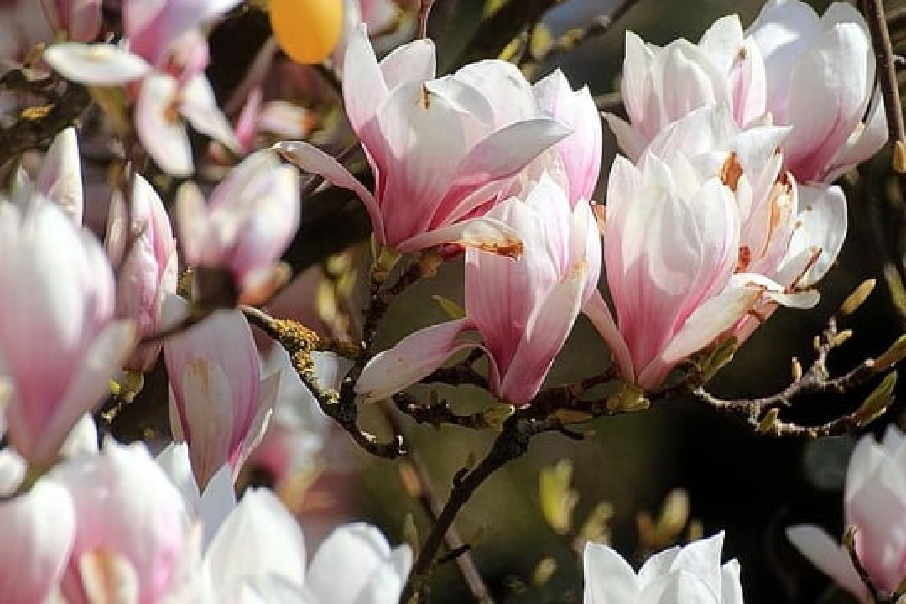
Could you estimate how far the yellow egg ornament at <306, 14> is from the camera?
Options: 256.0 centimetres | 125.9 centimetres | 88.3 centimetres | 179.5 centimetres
125.9 centimetres
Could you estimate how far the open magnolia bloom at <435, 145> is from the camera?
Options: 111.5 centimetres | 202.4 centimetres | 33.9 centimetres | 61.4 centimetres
111.5 centimetres
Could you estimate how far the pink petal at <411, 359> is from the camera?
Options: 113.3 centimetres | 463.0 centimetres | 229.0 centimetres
113.3 centimetres
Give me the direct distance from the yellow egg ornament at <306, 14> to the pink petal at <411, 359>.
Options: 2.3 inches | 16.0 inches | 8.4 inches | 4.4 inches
8.4 inches
